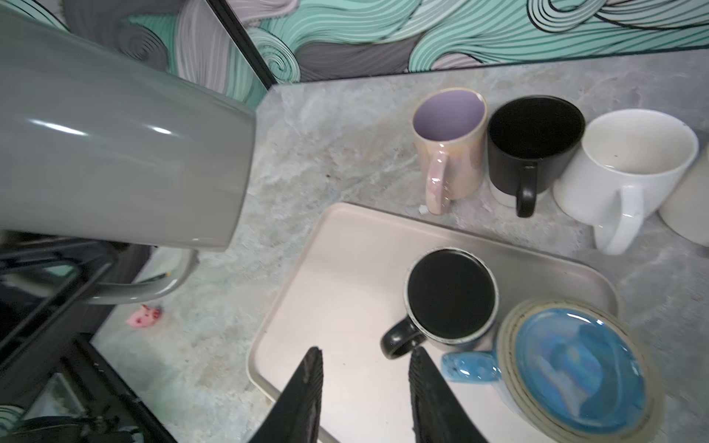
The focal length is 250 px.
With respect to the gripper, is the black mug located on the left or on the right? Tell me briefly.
Pretty sure it's right.
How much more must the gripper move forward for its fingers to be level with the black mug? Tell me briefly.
Approximately 108 mm.
